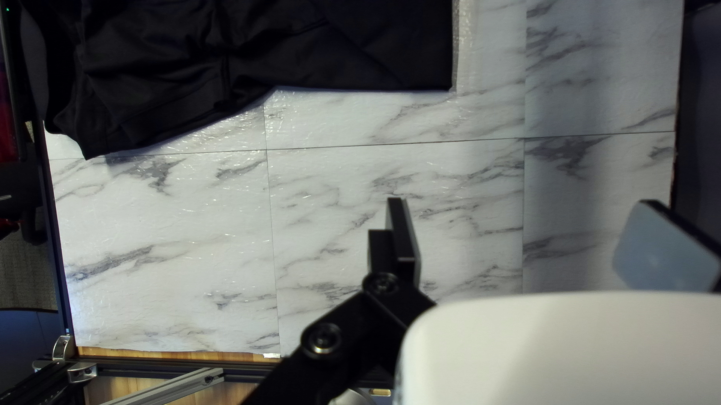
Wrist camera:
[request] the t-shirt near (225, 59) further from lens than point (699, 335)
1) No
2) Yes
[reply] 2
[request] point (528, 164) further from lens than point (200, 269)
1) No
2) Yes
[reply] 1
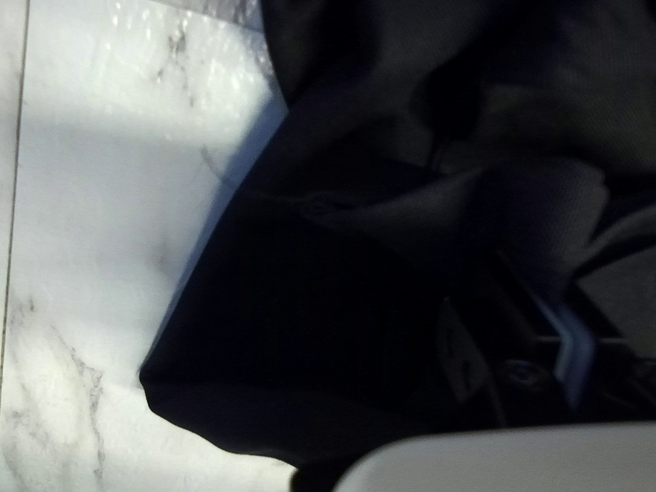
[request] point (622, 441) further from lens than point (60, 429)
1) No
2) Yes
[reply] 1
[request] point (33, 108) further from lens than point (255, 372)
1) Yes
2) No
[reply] 2
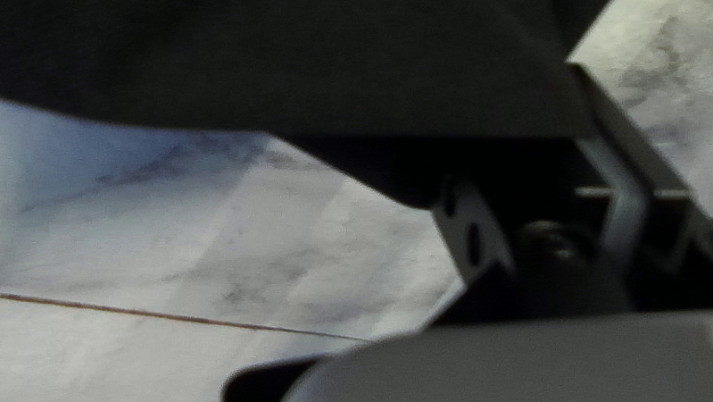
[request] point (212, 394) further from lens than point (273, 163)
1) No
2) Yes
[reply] 2
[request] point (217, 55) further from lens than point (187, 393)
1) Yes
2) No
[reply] 2
